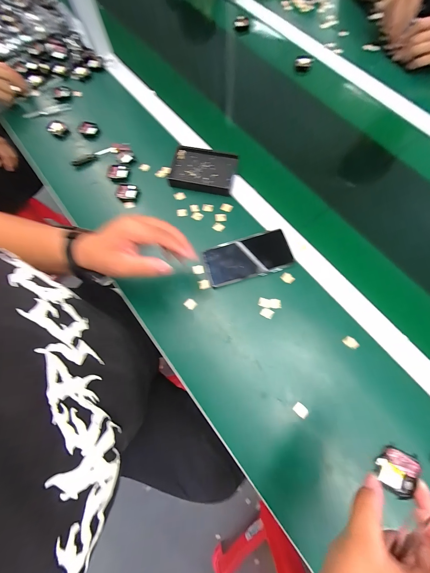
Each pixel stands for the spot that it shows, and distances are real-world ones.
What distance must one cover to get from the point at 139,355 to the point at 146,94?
65.3 centimetres

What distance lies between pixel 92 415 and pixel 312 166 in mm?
1199

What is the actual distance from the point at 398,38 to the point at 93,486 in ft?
3.555

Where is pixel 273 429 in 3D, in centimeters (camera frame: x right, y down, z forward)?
(9.3, 22.7, 35.1)

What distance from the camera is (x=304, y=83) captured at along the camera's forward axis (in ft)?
2.017

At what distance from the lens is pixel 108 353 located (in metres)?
0.329

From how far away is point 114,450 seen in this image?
0.267 metres

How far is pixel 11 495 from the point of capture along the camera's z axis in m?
0.169

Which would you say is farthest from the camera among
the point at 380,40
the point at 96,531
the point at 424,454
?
the point at 380,40

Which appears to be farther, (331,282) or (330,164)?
(330,164)

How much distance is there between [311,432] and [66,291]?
1.372 ft

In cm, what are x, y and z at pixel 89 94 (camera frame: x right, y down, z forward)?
(-33.3, -51.0, 58.7)

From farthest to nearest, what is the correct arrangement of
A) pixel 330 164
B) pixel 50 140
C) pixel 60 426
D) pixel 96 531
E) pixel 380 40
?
pixel 330 164
pixel 380 40
pixel 50 140
pixel 96 531
pixel 60 426

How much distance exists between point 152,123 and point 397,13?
65.9 centimetres

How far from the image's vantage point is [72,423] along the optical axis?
0.727 feet

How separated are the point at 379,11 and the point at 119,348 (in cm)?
103.0

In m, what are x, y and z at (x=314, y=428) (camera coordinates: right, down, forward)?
(0.157, 0.224, 0.349)

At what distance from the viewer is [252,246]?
420mm

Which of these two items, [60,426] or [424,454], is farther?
[424,454]

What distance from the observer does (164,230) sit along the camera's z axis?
288 mm

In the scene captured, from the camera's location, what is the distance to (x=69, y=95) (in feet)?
1.871

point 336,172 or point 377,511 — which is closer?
point 377,511

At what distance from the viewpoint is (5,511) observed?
0.164 meters
